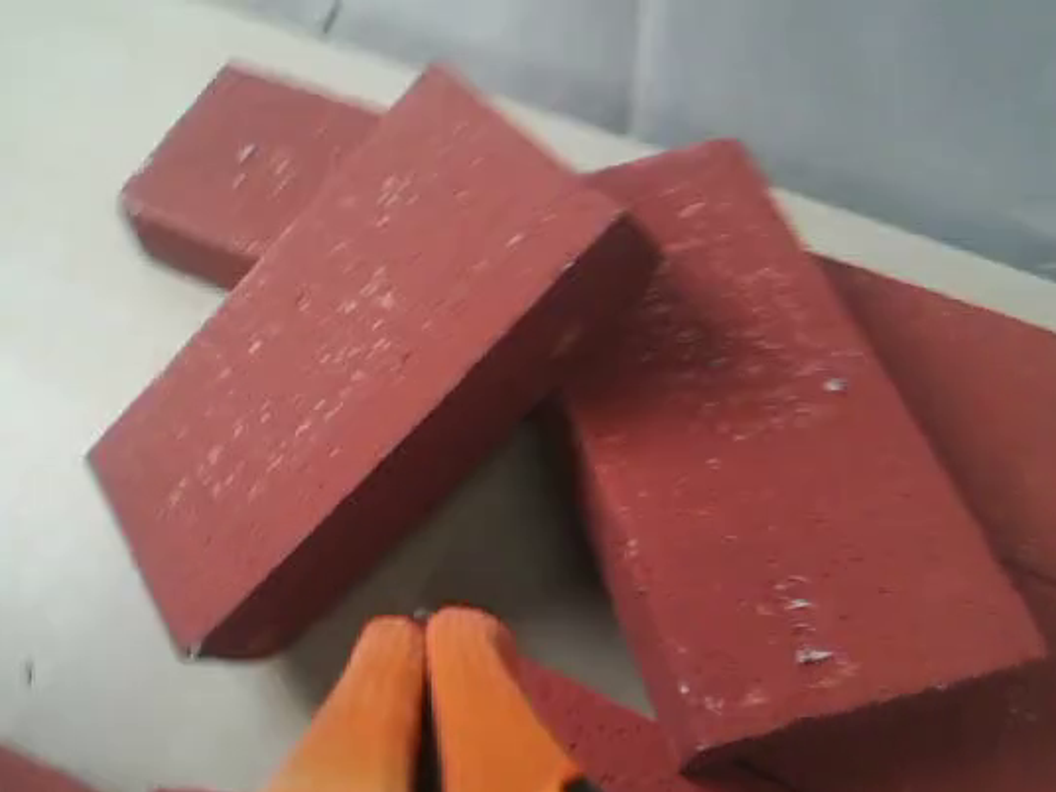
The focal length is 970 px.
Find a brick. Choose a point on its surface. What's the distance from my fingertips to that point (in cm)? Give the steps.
Where the fingertips would meet: at (431, 689), depth ≈ 12.0 cm
Brick: at (418, 310), depth ≈ 35.7 cm
Ahead = object depth - fingertip depth = 35.7 - 12.0 = 23.7 cm
Right of the fingertips ≈ -0.6 cm
Down from the fingertips ≈ -7.6 cm
Distance = √(ahead² + right² + down²) = √(23.7² + (-0.6)² + (-7.6)²) = 24.9 cm
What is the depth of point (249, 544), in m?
0.367
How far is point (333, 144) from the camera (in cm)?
48.7
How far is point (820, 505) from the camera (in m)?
0.340
